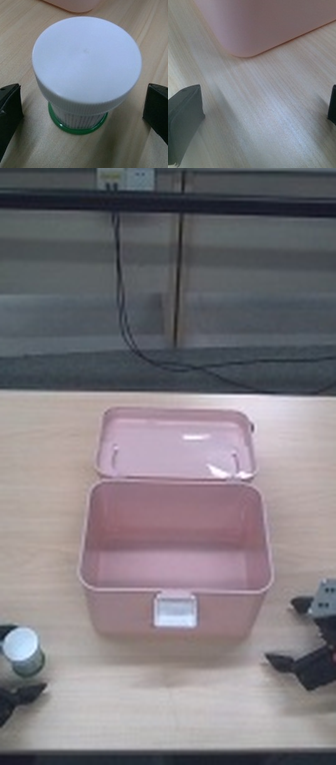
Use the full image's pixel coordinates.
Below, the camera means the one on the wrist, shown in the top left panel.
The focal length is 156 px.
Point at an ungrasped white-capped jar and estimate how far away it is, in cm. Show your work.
Location: (86, 63)
Edges: (41, 34), (119, 104)
Apparent size = √((119 - 41)² + (104 - 34)²) = 105 px
Physical size ≈ 4.0 cm
Depth = focal length × physical size / apparent size = 156 × 4.0 / 105 = 5.9 cm
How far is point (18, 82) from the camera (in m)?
0.114
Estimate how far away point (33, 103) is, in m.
0.106
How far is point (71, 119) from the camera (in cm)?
7.4
